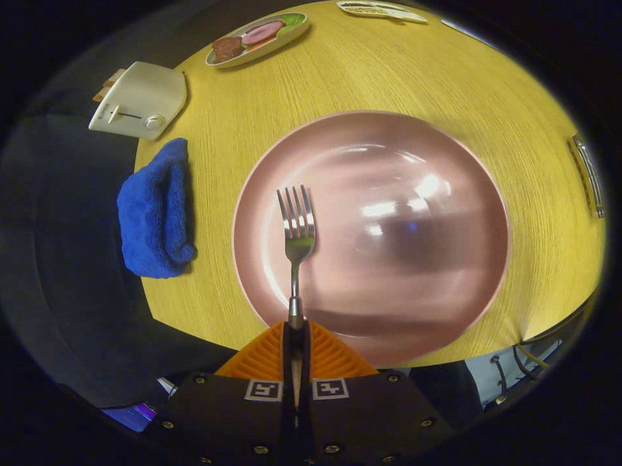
large round glossy pink plate (x, y) - 461,161
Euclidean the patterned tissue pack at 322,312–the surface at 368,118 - not in this picture
pixel of the crumpled blue knitted cloth - 157,214
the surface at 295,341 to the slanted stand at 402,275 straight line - not in this picture
